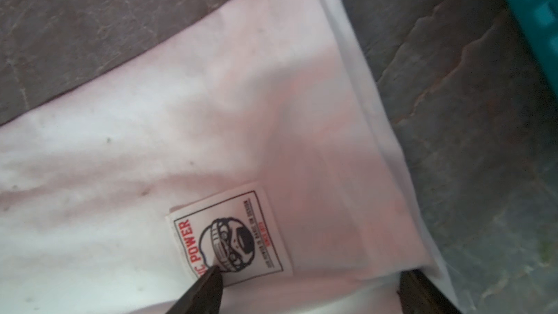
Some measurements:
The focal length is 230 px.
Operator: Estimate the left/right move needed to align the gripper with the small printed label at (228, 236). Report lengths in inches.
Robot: That's 1.3 in left.
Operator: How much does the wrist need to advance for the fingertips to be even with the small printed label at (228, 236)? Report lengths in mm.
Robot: Estimated 13 mm.
